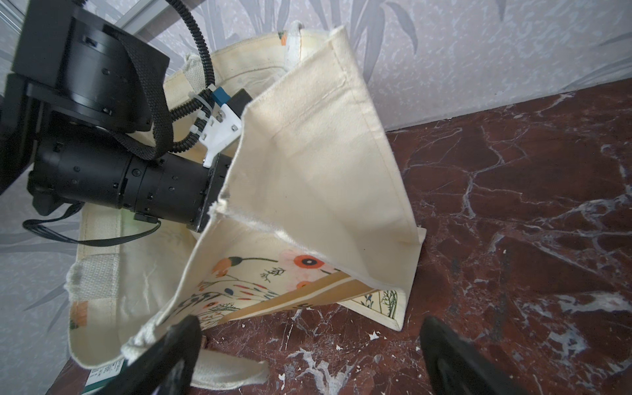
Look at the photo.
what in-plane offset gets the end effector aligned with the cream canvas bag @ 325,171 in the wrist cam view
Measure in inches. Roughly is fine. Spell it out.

Right zero inches, then up one inch.

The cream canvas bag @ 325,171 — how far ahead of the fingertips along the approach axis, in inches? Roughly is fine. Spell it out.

Four inches.

